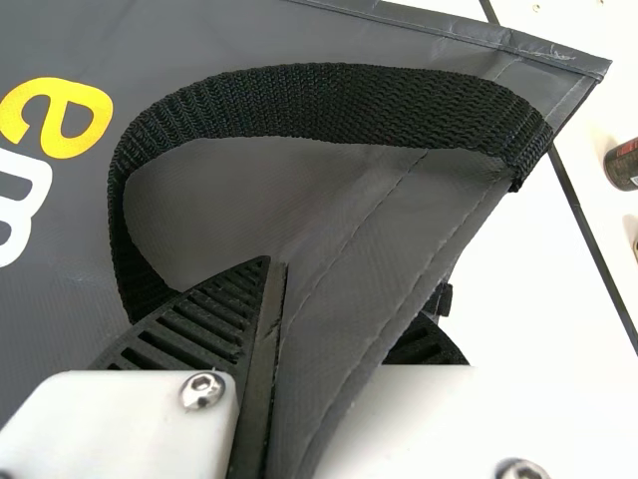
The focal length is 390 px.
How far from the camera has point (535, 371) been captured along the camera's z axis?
15.76 inches

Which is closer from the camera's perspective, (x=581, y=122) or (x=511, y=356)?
(x=511, y=356)

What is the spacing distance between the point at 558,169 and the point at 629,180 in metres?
0.10

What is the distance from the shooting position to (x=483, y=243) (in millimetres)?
418

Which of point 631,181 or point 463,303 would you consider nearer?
point 463,303

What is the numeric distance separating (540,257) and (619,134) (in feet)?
0.78

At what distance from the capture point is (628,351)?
445mm

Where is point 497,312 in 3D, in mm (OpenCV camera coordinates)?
(187, 83, 405)

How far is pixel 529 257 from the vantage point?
17.04 inches

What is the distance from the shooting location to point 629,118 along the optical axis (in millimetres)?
531

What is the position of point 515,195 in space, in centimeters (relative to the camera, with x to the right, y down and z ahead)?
(22.8, -4.4, 44.8)

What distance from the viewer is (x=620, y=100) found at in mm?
536

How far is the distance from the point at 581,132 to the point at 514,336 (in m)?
0.29

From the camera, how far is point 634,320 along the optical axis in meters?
0.46

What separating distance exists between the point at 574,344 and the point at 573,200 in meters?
0.17

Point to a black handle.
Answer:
[329,99]

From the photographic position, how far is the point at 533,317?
1.369 feet
